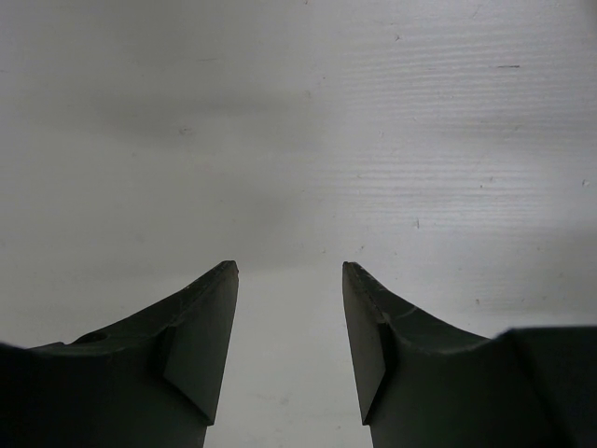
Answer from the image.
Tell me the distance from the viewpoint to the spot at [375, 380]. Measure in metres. about 0.082 metres
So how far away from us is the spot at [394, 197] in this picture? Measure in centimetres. about 19.7 centimetres
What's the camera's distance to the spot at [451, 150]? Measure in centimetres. about 18.1 centimetres
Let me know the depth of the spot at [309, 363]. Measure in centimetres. about 28.2 centimetres
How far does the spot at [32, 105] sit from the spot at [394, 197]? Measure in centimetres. about 18.2 centimetres
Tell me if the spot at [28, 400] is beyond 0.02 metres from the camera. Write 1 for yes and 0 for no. 1
